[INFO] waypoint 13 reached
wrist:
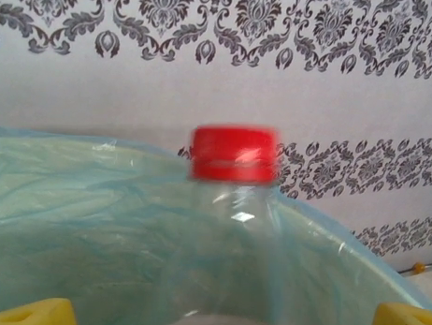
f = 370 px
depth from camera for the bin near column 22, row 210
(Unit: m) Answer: 0.150 meters
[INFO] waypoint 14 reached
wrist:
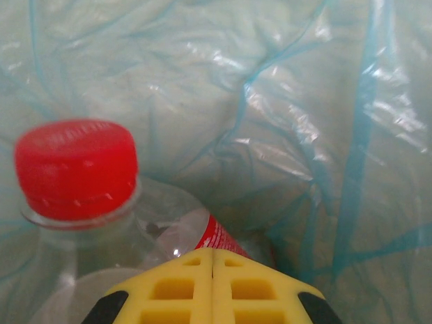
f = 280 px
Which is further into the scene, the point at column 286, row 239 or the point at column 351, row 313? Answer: the point at column 286, row 239
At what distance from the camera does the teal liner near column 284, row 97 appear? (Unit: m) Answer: 0.127 meters
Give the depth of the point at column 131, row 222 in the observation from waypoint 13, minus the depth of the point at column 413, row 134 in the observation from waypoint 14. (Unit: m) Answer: 0.065 meters
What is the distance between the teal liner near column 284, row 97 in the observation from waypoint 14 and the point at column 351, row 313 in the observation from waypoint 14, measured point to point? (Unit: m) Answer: 0.161 meters
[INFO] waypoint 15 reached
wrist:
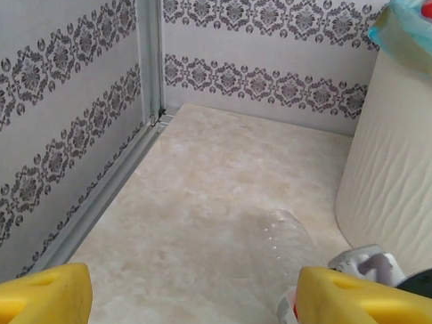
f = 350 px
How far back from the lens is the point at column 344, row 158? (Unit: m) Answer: 0.638 meters
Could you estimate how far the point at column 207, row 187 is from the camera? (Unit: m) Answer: 0.562 meters
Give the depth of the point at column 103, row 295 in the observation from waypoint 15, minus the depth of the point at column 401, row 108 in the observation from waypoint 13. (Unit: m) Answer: 0.072 meters
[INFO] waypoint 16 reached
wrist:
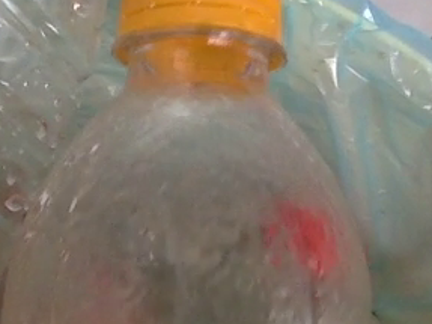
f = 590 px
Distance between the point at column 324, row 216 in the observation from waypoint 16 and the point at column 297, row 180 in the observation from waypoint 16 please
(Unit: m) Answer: 0.007 meters
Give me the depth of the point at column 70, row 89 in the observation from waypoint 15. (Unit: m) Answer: 0.477 meters
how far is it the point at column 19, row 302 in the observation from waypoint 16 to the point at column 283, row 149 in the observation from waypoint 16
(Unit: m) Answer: 0.046 meters
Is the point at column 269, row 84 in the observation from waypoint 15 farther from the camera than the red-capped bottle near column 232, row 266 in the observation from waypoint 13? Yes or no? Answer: yes
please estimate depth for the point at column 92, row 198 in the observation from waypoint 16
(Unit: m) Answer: 0.085 meters
